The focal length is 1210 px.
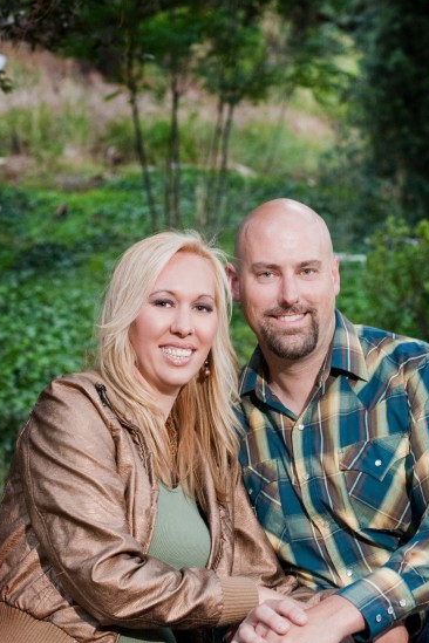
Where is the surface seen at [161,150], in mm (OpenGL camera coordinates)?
(-660, 2132, -15230)

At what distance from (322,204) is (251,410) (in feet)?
36.9

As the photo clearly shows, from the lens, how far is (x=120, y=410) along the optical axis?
237 centimetres

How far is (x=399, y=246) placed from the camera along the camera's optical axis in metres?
7.56

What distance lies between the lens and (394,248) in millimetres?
7669

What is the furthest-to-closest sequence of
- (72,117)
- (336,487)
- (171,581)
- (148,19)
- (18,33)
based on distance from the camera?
(72,117)
(148,19)
(18,33)
(336,487)
(171,581)

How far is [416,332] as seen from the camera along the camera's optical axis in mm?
7471

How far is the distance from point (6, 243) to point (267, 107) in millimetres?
4960

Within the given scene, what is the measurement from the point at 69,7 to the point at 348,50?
8557 mm

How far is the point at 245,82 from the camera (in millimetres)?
11496

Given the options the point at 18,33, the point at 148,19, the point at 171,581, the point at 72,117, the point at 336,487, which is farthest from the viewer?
the point at 72,117

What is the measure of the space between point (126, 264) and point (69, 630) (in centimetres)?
74

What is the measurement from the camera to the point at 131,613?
2.10m

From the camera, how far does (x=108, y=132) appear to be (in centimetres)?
1643

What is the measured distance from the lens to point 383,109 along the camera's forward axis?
11.1 metres

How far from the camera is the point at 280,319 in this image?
265 cm

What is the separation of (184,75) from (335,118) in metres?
4.95

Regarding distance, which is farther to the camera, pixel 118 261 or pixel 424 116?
pixel 424 116

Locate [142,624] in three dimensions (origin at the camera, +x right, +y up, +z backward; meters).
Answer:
(-0.13, -0.54, -2.15)

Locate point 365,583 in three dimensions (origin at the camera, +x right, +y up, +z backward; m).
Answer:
(0.29, -0.51, -2.33)

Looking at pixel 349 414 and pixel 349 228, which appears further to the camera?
pixel 349 228

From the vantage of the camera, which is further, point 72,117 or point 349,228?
point 72,117

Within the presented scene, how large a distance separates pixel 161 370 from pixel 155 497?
27 cm
